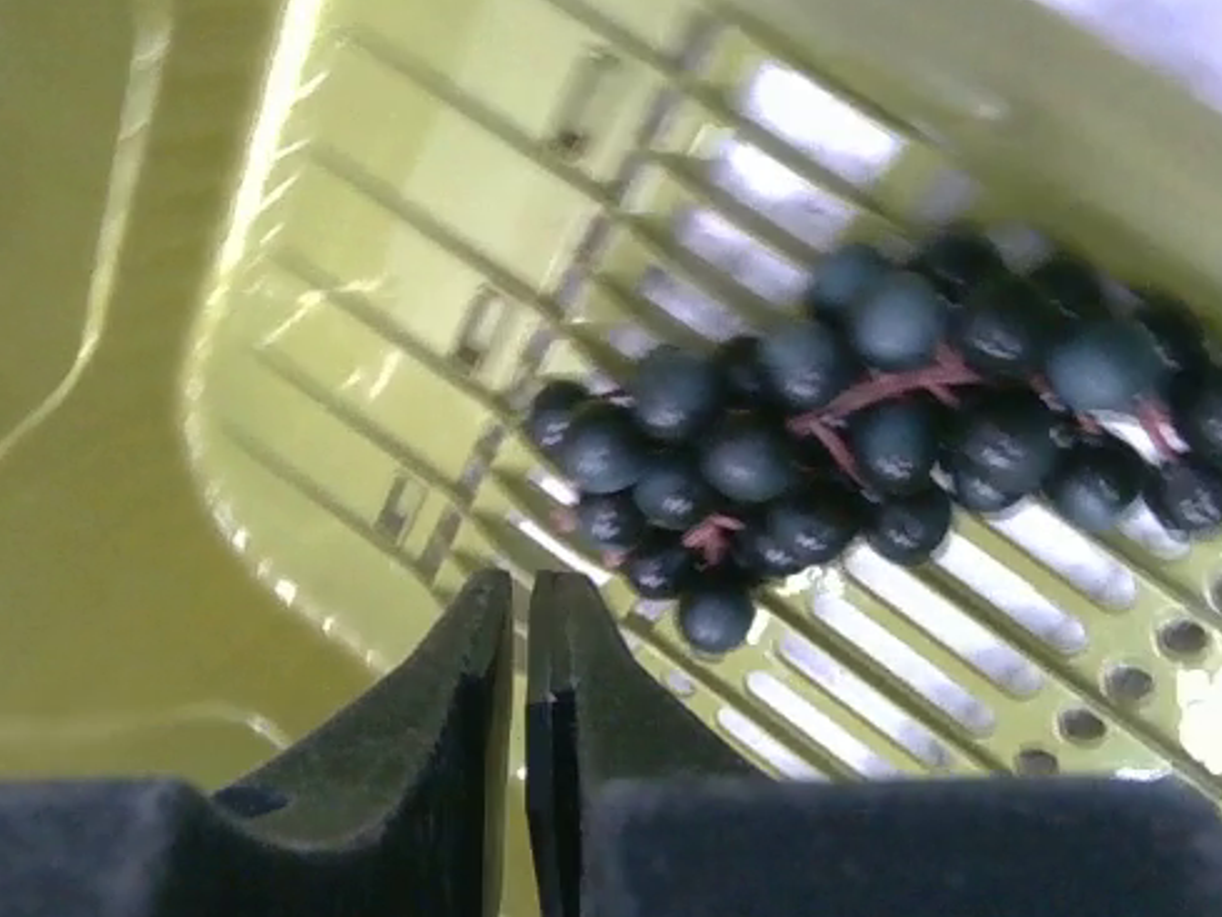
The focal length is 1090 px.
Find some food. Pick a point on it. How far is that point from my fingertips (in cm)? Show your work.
Where the fingertips would meet: pixel (528, 591), depth ≈ 14.9 cm
Food: pixel (918, 401), depth ≈ 19.8 cm
Ahead = object depth - fingertip depth = 19.8 - 14.9 = 4.9 cm
Right of the fingertips ≈ 6.9 cm
Down from the fingertips ≈ -2.9 cm
Distance = √(ahead² + right² + down²) = √(4.9² + 6.9² + (-2.9)²) = 8.9 cm
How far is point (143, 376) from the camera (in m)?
0.308
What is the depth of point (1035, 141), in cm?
20.3
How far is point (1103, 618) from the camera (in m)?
0.236
